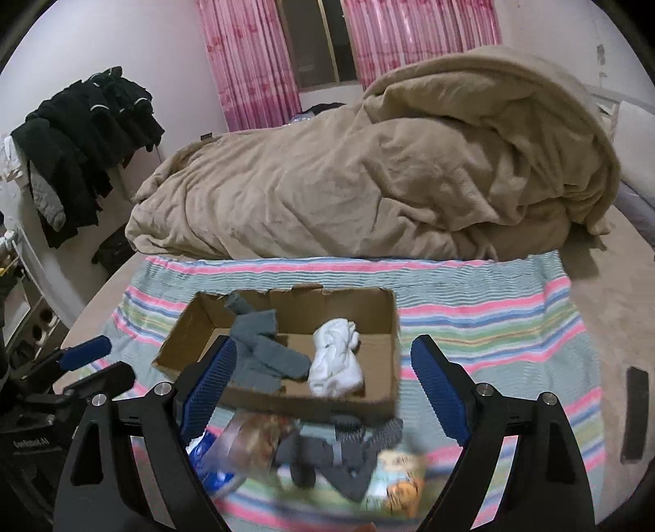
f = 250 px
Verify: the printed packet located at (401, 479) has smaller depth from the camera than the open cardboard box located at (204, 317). Yep.
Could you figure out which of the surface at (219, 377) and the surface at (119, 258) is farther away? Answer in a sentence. For the surface at (219, 377) versus the surface at (119, 258), the deeper object is the surface at (119, 258).
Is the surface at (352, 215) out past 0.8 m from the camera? Nope.
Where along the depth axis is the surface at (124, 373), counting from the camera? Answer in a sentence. The surface at (124, 373) appears at a camera distance of 0.106 m.
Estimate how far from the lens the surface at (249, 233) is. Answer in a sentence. The distance between the lens and the surface at (249, 233) is 0.451 m.
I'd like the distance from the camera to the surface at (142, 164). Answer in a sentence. Looking through the camera, the surface at (142, 164) is about 1.395 m away.
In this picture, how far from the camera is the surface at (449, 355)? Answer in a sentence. The depth of the surface at (449, 355) is 0.252 m.
